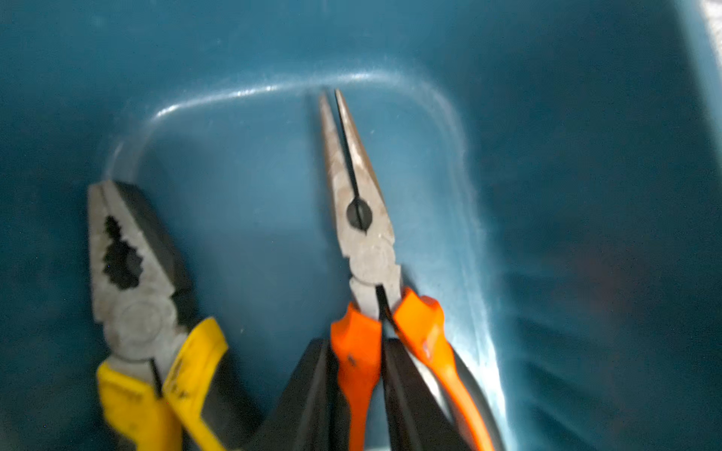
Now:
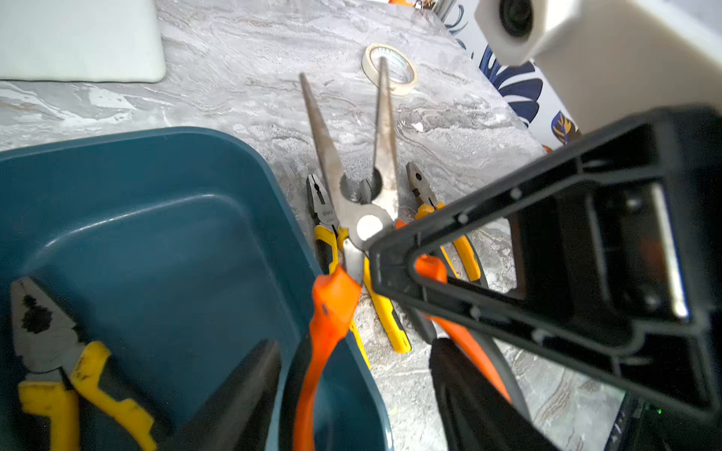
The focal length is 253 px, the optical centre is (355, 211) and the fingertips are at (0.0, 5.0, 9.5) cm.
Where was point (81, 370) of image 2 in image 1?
[178, 382]
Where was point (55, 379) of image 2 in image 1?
[145, 378]
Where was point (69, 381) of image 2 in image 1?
[162, 389]
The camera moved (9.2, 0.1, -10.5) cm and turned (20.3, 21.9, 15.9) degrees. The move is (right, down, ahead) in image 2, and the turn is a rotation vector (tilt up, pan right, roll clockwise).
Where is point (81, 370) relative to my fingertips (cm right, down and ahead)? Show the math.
Match in image 1: (178, 382)
Lens distortion: small
Corrected for the turn = (178, 382) rotated by (-20.3, -21.9, -15.9) degrees = (-107, 942)
Shift in y = 942 - 370 = 572 px
Pixels from centre = 942 - 211 = 731 px
Depth = (focal length * move down - pixels from centre * move ahead) / shift = (253 * 0.1 - 731 * (-10.5)) / 572 = (25.3 - (-7675.5)) / 572 = 7700.8 / 572 = 13.5 cm
Right of the camera: about -14.7 cm
Down from the camera: about 8.0 cm
Offset = (right, down, depth) - fingertips = (-14.7, 8.0, 13.5) - (0.0, 5.0, 9.5) = (-14.7, 3.0, 4.0) cm
Is that point where the fingertips would close? no
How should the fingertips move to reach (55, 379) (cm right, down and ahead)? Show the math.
Match in image 1: (145, 378)
Lens distortion: small
Corrected for the turn = (145, 378) rotated by (-20.3, -21.9, -15.9) degrees = (-262, 1055)
Shift in y = 1055 - 379 = 676 px
Pixels from centre = 1055 - 211 = 844 px
Depth = (focal length * move down - pixels from centre * move ahead) / shift = (253 * 0.1 - 844 * (-10.5)) / 676 = (25.3 - (-8862)) / 676 = 8887.3 / 676 = 13.1 cm
Right of the camera: about -15.6 cm
Down from the camera: about 8.2 cm
Offset = (right, down, depth) - fingertips = (-15.6, 8.2, 13.1) - (0.0, 5.0, 9.5) = (-15.6, 3.2, 3.6) cm
Is that point where the fingertips would close? no
